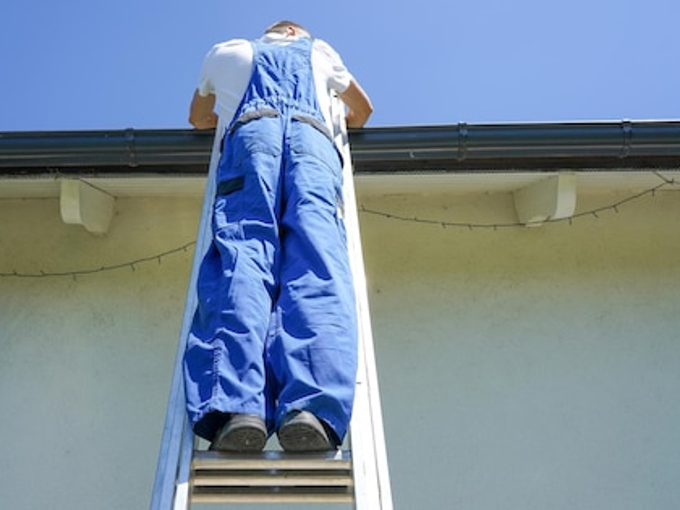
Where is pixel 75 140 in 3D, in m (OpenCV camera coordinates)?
(-1.25, -0.54, 3.69)

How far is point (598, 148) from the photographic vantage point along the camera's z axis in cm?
373

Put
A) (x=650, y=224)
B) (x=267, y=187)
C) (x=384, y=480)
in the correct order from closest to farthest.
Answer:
(x=384, y=480) → (x=267, y=187) → (x=650, y=224)

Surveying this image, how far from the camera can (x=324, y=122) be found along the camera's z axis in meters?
2.58

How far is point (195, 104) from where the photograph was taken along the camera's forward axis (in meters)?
3.31

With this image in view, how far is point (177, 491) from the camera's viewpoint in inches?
67.6

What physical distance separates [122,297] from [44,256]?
21.1 inches

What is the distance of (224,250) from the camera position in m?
2.04

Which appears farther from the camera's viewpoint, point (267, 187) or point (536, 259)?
point (536, 259)

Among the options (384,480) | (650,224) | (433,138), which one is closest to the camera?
(384,480)

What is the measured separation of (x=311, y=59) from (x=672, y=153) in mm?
1925

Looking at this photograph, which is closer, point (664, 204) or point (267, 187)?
point (267, 187)

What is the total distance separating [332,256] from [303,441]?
0.53 meters

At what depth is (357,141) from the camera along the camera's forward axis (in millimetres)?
3616

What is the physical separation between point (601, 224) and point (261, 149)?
8.62ft

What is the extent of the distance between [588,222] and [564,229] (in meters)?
0.15

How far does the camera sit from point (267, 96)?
2.58 metres

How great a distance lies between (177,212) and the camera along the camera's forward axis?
14.1 ft

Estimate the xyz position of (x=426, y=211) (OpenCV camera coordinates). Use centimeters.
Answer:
(47, -24, 431)

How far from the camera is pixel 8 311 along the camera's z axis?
13.1 feet

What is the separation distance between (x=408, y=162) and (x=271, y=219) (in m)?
1.80

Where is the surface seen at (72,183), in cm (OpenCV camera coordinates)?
(-136, -36, 397)
